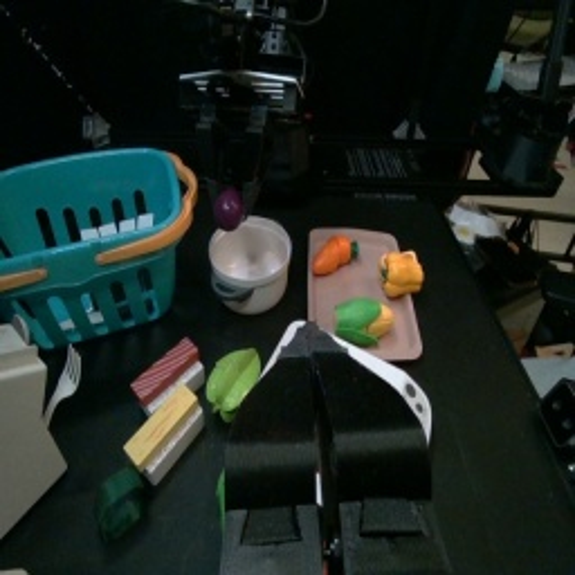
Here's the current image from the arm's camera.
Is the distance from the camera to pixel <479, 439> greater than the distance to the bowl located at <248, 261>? No.
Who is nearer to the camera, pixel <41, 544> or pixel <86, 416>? Pixel <41, 544>.
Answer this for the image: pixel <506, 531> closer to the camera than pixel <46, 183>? Yes.
